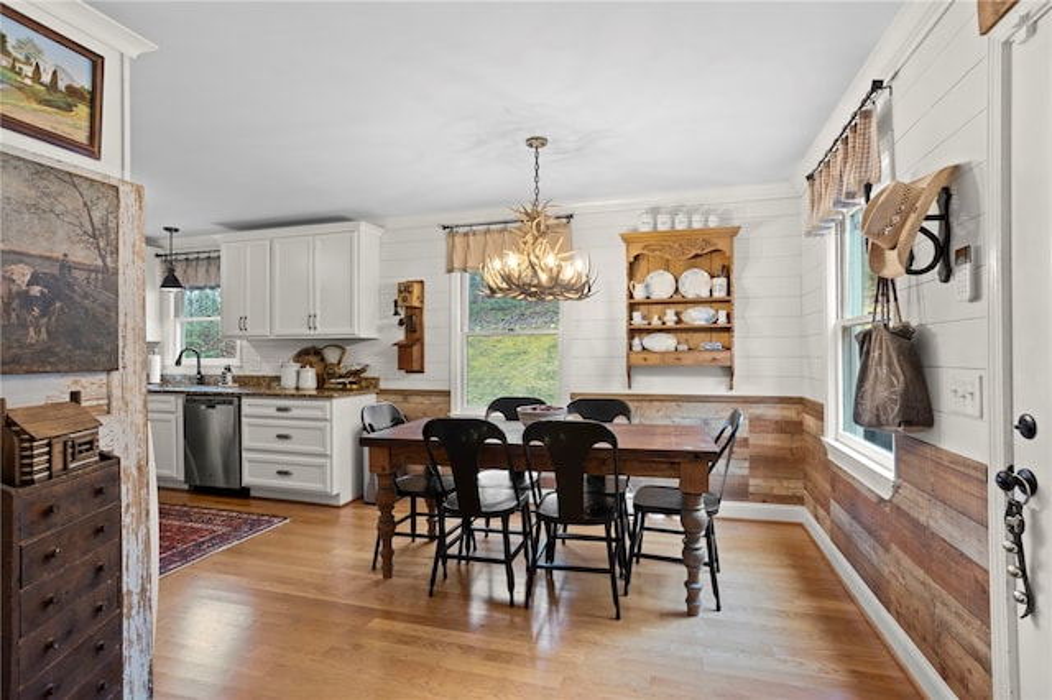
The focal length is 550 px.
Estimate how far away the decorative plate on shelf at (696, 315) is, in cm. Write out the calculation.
Edge pixels: (680, 315), (717, 315)
True span: about 27.6 cm
Span in pixels = 717 - 680 = 37 px
Distance from the camera = focal length * true span / span in pixels = 550 * 27.6 / 37 = 410.3 cm
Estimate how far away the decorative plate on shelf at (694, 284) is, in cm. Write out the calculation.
Edge pixels: (677, 283), (711, 283)
True span: about 25.1 cm
Span in pixels = 711 - 677 = 34 px
Distance from the camera = focal length * true span / span in pixels = 550 * 25.1 / 34 = 406.0 cm
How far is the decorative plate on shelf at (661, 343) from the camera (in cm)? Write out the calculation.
Edge pixels: (641, 342), (677, 342)
True span: about 27.0 cm
Span in pixels = 677 - 641 = 36 px
Distance from the camera = focal length * true span / span in pixels = 550 * 27.0 / 36 = 412.5 cm
